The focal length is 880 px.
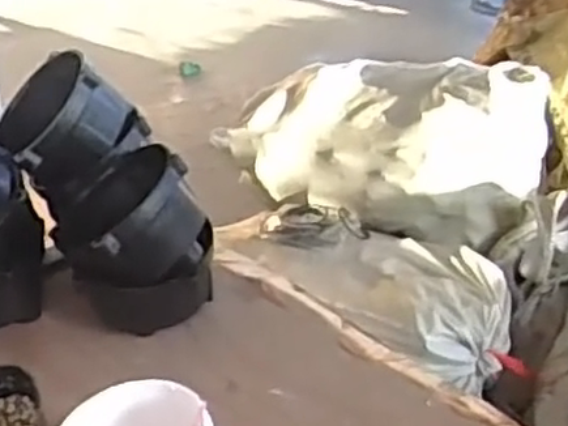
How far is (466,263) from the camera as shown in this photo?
64.97 inches

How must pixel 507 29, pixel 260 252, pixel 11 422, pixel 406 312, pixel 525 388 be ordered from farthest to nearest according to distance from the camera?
pixel 507 29
pixel 260 252
pixel 525 388
pixel 406 312
pixel 11 422

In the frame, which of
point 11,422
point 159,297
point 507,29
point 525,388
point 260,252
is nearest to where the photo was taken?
point 11,422

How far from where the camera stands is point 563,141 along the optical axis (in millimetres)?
1786

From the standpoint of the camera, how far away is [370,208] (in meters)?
1.852

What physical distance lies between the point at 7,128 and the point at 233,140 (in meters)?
1.223

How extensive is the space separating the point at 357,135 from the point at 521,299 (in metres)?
0.499

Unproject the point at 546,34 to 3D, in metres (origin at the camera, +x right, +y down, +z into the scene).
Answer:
(0.595, -0.404, 1.971)

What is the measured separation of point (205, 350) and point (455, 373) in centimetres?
80.4

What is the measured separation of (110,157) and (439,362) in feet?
2.721

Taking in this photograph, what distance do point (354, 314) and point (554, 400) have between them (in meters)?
0.402

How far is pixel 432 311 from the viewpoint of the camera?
4.830 feet

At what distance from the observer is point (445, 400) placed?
68.6 centimetres

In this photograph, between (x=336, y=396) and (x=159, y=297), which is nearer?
(x=336, y=396)

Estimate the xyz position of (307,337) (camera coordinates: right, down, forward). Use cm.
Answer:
(2.1, 10.9, 76.9)

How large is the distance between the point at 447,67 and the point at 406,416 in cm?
128.2

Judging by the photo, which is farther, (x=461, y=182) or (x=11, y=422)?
(x=461, y=182)

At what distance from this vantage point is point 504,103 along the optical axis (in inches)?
67.57

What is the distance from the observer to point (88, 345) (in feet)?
2.667

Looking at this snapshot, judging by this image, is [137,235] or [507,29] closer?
[137,235]

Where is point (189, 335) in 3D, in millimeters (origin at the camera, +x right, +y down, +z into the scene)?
(-85, 111, 800)

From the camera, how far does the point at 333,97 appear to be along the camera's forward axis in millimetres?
2018

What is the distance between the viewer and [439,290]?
1.534 m
